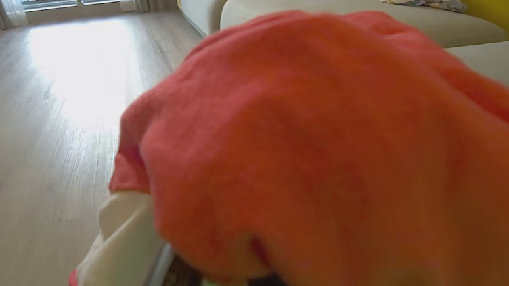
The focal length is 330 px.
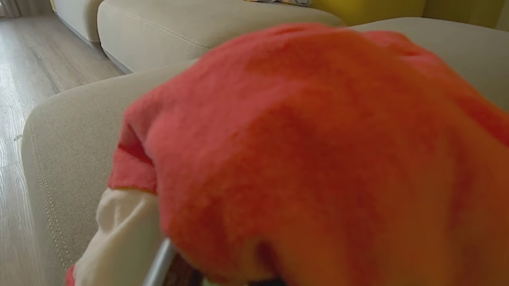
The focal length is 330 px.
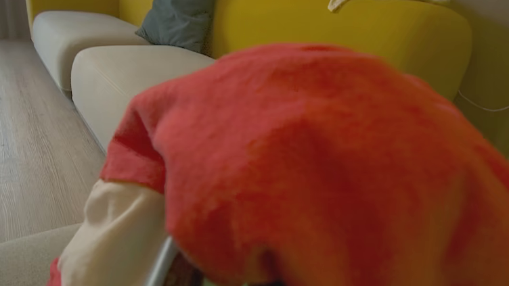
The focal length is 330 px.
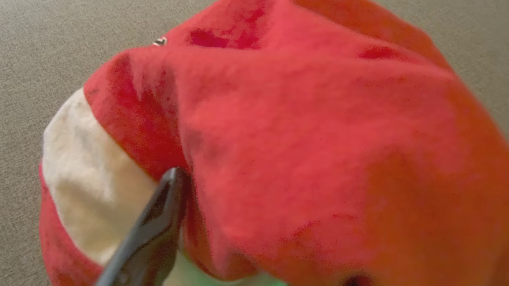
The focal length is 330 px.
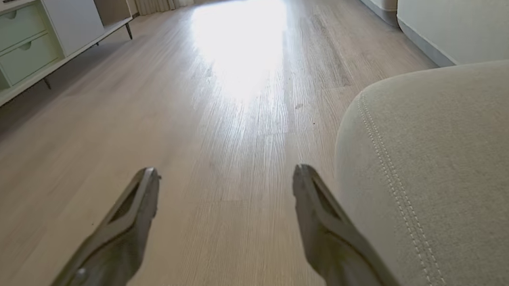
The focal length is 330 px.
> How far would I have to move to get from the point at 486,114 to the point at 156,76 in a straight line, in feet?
5.0ft
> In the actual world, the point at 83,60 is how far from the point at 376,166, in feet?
7.6ft
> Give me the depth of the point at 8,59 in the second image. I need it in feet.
5.7ft
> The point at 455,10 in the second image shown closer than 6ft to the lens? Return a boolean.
true
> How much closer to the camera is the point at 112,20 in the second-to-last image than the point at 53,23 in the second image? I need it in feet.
7.1ft
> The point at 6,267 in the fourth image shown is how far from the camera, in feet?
0.4ft
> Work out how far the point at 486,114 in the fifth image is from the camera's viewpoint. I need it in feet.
1.2ft
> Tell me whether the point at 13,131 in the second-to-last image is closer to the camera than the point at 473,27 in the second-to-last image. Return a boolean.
true
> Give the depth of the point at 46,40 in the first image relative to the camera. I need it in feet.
7.6ft
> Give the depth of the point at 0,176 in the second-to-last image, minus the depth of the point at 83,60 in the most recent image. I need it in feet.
-6.7ft
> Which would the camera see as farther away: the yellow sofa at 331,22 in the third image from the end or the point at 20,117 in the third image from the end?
the point at 20,117 in the third image from the end
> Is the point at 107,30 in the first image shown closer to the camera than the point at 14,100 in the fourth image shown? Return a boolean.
false
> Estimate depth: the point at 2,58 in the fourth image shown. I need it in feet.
0.7ft
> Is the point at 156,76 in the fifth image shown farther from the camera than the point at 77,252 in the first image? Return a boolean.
true
